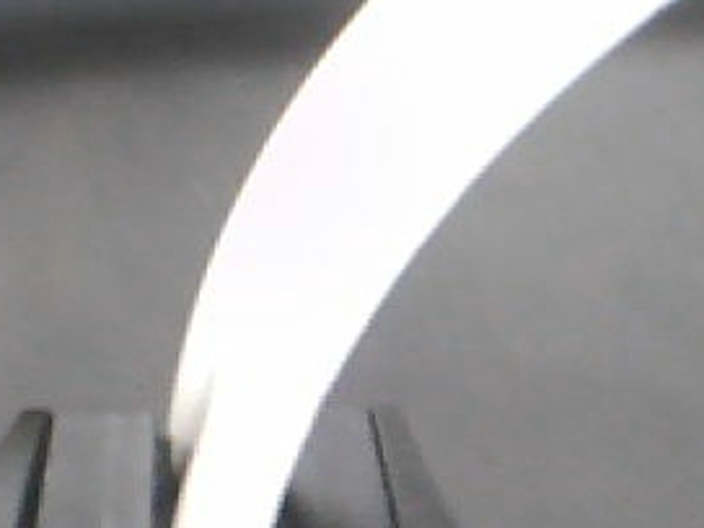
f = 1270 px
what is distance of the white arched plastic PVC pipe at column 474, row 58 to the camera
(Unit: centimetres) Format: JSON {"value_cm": 9.1}
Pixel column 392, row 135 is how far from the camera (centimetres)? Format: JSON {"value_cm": 9.3}
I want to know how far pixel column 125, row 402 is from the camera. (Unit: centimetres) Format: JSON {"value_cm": 60.3}
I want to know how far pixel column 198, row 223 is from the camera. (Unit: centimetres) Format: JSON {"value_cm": 72.2}
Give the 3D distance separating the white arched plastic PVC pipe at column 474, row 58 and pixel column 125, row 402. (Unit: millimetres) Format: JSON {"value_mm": 531}
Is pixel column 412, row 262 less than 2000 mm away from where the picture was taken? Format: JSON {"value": true}
